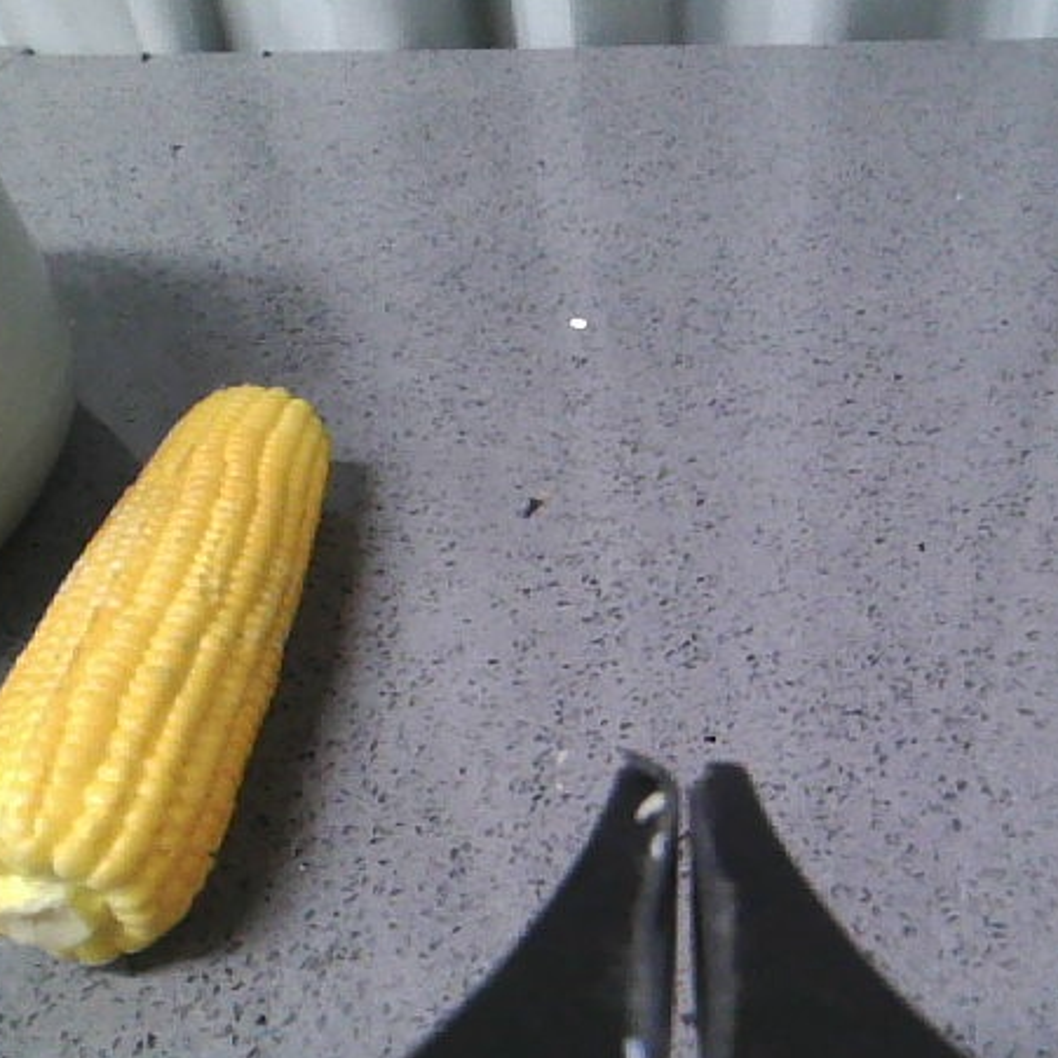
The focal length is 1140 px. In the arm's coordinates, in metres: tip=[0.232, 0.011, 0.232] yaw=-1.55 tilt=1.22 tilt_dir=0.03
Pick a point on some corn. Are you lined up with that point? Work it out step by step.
Corn: pixel (85, 812)
Spot straight below the gripper: below the image
Error right in the image ≈ -0.114 m
Error up in the image ≈ 0.062 m
Image right, in the arm's axes = (cos(yaw), sin(yaw)) = (cos(-1.55), sin(-1.55)) = (0.021, -1.000)
Image up, in the arm's axes = (-sin(yaw), cos(yaw)) = (1.000, 0.021)
Move = error right × image right + error up × image up = -0.114 × (0.021, -1.000) + 0.062 × (1.000, 0.021) = (0.060, 0.115) m
Target = tip + move = (0.232, 0.011) + (0.060, 0.115) = (0.292, 0.126) m
Distance to move = √(0.060² + 0.115²) = 0.130 m
Lined up (within 0.02 m)? 0.130 ≥ 0.02, so no
